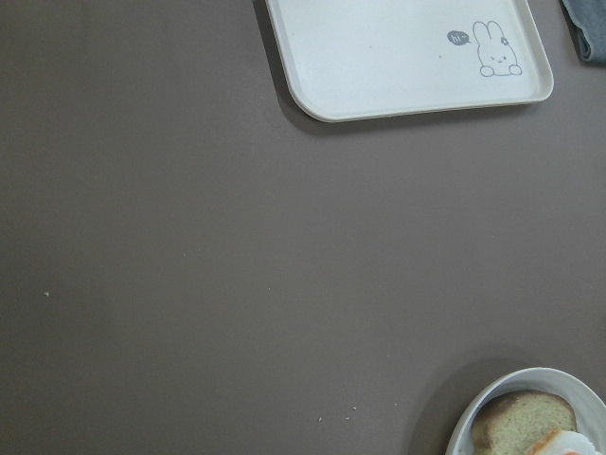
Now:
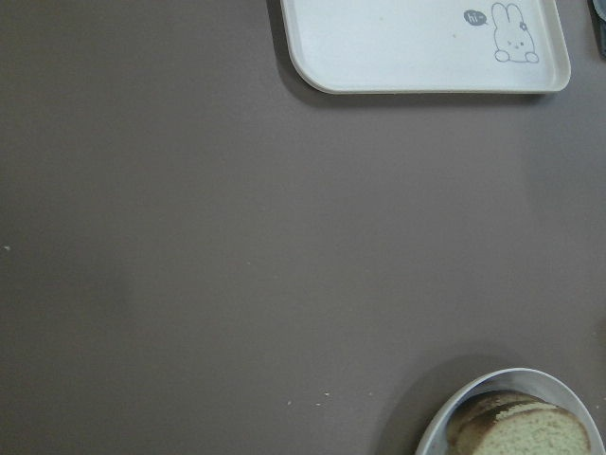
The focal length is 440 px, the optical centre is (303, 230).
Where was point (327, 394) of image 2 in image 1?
[354, 408]
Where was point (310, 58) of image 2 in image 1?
[308, 91]
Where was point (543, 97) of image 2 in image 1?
[529, 106]
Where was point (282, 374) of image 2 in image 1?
[310, 393]
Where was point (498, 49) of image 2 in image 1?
[483, 65]
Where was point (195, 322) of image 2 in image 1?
[224, 350]
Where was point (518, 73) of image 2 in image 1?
[504, 85]
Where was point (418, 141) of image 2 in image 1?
[416, 159]
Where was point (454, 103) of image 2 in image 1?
[447, 120]
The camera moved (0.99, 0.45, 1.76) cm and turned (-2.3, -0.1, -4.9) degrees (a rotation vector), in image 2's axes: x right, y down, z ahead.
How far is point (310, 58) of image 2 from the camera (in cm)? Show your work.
Match in image 1: (308, 91)
Lens distortion: small
Without the rotation = (308, 91) rotated by (2.3, 0.1, 4.9) degrees = (322, 72)
Parallax in y = 72 - 58 = 14 px
Pixels from centre = 72 - 230 = -158 px
Depth = (focal length × move down - pixels from centre × move ahead) / parallax = (440 × 0.45 - (-158) × 1.76) / 14 = (198 - (-278.08)) / 14 = 476.08 / 14 = 34.0 cm
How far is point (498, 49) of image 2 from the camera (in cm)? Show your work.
Match in image 1: (483, 65)
Lens distortion: small
Without the rotation = (483, 65) rotated by (2.3, 0.1, 4.9) degrees = (501, 61)
Parallax in y = 61 - 49 = 12 px
Pixels from centre = 61 - 230 = -169 px
Depth = (focal length × move down - pixels from centre × move ahead) / parallax = (440 × 0.45 - (-169) × 1.76) / 12 = (198 - (-297.44)) / 12 = 495.44 / 12 = 41.3 cm
